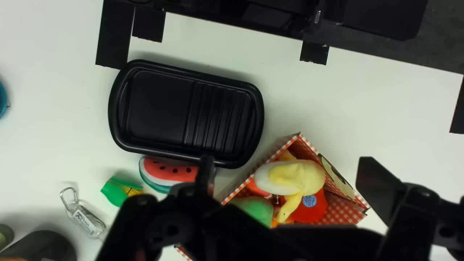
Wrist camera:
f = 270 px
### Measure the black tray at 186,113 for me, longest side.
About 258 millimeters.

### Could you tell me the width of the black tray at 186,113?
About 152 millimeters.

### Estimate the camera's range to the black tray at 186,113.
About 463 millimeters.

